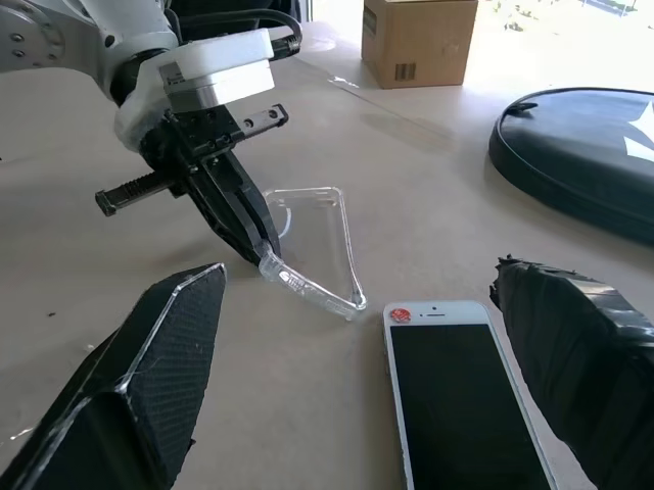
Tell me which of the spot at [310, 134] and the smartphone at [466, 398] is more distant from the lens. The spot at [310, 134].
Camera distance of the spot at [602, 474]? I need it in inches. 2.5 in.
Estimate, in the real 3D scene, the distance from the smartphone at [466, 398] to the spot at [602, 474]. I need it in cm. 12.1 cm.
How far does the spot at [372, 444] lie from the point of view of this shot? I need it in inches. 6.6 in.
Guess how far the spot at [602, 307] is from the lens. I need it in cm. 6.7 cm.
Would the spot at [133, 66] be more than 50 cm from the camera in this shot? No.
